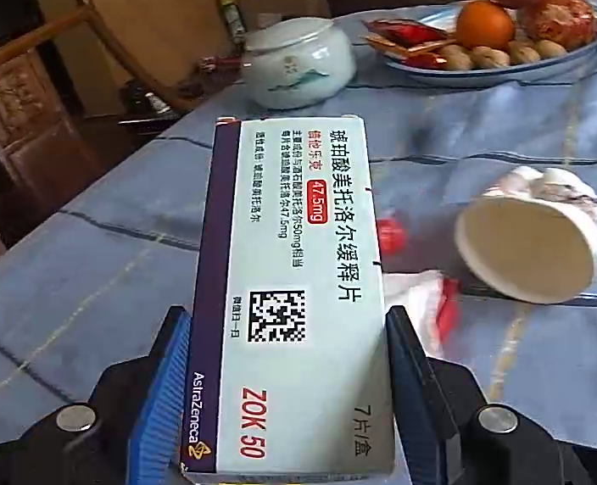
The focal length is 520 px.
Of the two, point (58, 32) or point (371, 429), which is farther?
point (58, 32)

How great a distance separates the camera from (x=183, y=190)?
1.645ft

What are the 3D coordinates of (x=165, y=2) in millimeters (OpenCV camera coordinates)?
(-603, -1077, 2130)

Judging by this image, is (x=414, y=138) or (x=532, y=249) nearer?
(x=532, y=249)

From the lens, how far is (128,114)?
6.706 ft

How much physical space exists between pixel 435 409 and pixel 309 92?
1.735ft

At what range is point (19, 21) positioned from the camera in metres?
3.327

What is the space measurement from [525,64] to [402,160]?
0.586ft

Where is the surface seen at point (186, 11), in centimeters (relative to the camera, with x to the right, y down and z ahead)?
(-52.5, -107.6, 224.1)

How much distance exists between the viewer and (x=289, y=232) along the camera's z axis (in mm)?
128

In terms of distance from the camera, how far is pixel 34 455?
0.218ft

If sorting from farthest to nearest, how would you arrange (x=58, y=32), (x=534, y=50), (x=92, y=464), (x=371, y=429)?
(x=58, y=32) > (x=534, y=50) > (x=371, y=429) > (x=92, y=464)

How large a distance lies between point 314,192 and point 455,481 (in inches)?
3.25

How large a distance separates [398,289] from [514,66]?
1.066 ft

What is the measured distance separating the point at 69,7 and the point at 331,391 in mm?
2201

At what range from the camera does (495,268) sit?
27.4cm

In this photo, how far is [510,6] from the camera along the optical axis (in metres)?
0.511

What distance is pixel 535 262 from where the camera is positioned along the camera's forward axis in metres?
0.257

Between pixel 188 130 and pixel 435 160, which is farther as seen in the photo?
pixel 188 130

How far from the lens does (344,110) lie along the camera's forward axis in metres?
0.550

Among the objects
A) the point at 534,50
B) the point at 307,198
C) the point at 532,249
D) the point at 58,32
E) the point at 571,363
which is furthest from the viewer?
the point at 58,32

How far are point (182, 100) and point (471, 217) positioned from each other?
88.0cm

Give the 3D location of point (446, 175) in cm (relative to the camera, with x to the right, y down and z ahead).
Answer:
(11.5, -5.1, 39.3)
